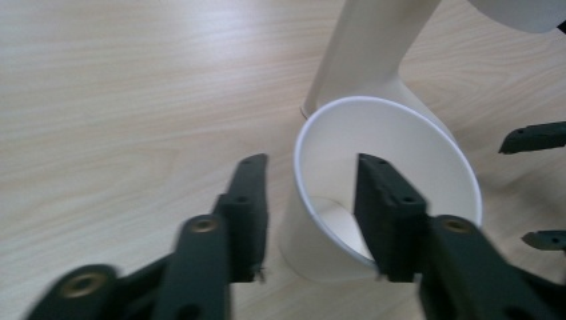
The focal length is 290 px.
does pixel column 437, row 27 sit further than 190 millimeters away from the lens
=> yes
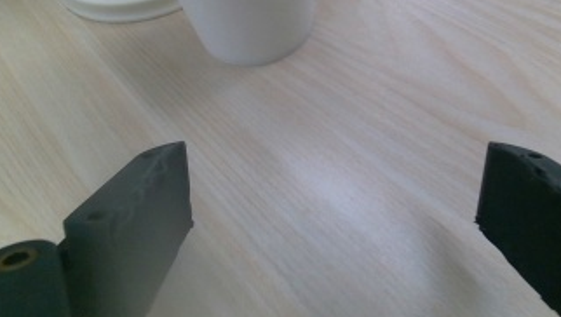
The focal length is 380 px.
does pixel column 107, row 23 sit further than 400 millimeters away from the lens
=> no
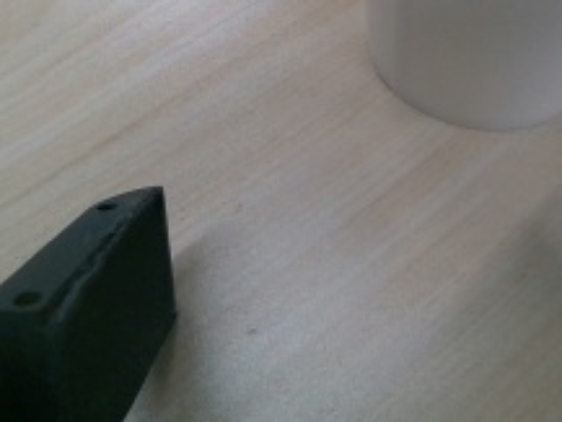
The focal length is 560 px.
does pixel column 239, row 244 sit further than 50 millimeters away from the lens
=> yes
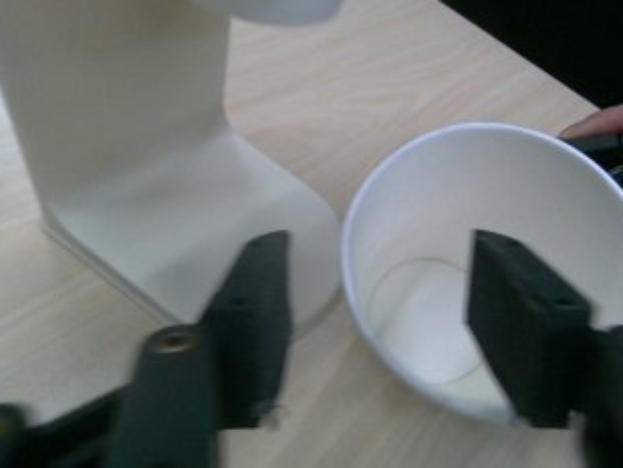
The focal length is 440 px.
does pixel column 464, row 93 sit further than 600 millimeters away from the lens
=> no
